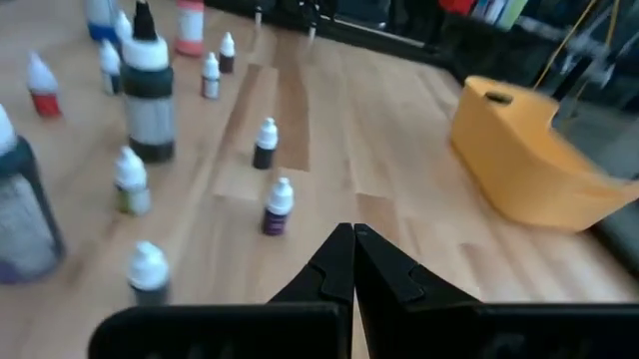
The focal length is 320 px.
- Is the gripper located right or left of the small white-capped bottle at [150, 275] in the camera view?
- right
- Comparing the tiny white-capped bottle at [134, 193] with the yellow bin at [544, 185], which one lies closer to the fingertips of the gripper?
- the tiny white-capped bottle
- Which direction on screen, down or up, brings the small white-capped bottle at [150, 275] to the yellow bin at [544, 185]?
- up
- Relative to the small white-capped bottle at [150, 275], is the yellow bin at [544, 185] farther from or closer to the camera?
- farther
